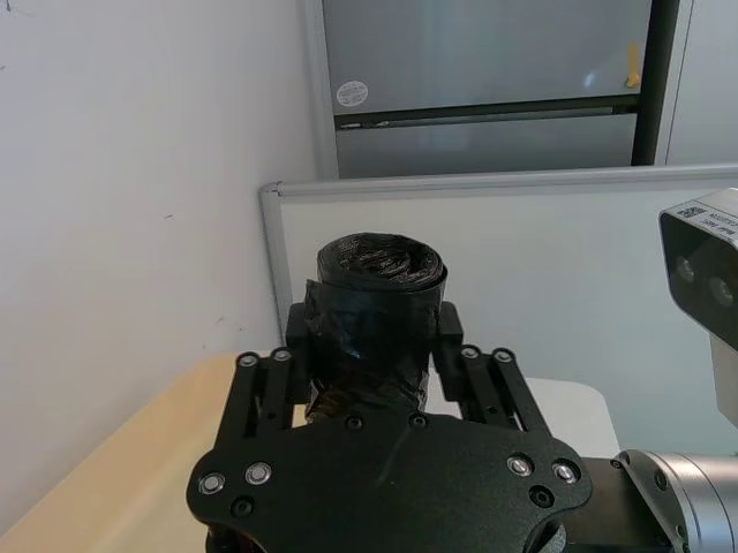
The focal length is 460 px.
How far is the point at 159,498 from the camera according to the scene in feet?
1.40

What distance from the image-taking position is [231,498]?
0.10 metres

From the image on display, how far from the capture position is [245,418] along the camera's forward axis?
128 mm

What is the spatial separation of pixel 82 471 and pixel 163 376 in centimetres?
17.9

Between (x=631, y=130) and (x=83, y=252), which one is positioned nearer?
(x=83, y=252)

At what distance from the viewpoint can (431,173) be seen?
950 millimetres

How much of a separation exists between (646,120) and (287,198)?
0.69m

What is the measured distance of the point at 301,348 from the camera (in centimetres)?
15.8

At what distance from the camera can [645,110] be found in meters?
0.85

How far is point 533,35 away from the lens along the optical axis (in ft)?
2.70

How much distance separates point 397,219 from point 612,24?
54.0 centimetres

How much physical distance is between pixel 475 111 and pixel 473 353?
0.84 m

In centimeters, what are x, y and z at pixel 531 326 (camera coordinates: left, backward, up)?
(-25.5, -71.8, -7.1)

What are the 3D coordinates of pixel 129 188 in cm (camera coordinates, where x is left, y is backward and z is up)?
(25.7, -48.4, 10.0)

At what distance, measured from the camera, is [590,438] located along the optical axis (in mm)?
464

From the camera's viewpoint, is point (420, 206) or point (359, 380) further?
point (420, 206)

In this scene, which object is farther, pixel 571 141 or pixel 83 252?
pixel 571 141
